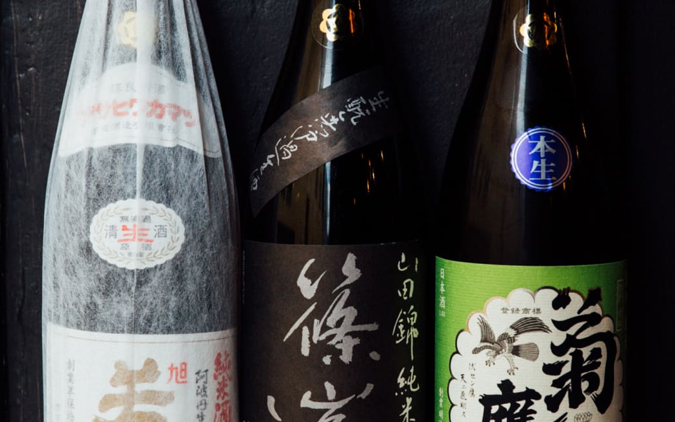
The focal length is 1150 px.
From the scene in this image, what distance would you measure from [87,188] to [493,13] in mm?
297

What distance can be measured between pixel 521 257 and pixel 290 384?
0.17m

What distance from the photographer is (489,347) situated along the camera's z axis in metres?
0.72

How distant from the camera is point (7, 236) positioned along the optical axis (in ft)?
2.84

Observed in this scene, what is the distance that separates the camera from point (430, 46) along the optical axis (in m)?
0.84

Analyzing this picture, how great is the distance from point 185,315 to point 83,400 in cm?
9

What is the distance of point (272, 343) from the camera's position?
0.75 meters

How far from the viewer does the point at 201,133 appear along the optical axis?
761 mm

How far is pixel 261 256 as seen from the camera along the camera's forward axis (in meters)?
0.76

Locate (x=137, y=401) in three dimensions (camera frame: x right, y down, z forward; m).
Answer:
(-0.13, 0.12, 0.73)

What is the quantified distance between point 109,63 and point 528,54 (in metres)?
0.28

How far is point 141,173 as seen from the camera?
740 mm

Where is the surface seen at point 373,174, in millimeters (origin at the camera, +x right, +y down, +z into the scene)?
(24, -25, 778)

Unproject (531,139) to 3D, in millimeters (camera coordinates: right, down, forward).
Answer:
(127, -47, 752)

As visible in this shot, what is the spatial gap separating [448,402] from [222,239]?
0.18m

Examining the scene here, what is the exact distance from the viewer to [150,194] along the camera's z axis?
2.43 feet

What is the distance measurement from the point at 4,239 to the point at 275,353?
25 centimetres

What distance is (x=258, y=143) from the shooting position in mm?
798
